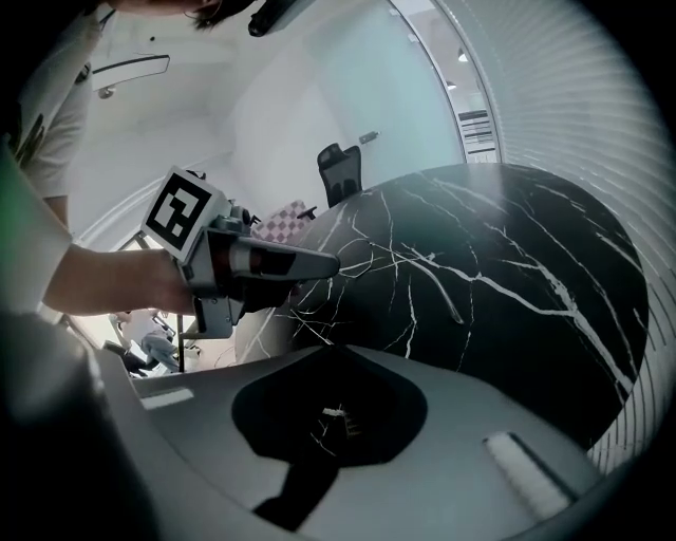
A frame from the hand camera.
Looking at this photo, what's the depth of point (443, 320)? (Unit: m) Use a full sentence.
The distance between the camera and point (443, 320) comes out to 0.110 metres.
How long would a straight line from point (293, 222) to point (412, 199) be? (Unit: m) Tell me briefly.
Straight-line distance, point (293, 222) to point (412, 199): 1.413 metres.
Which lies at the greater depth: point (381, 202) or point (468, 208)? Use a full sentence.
Out of point (381, 202) and point (468, 208), the one further from the camera is point (381, 202).
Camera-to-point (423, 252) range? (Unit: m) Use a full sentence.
From where the picture was taken, point (423, 252) is about 0.184 metres away.
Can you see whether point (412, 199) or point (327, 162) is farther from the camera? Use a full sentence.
Comparing point (412, 199) with point (327, 162), the object at greater depth is point (327, 162).
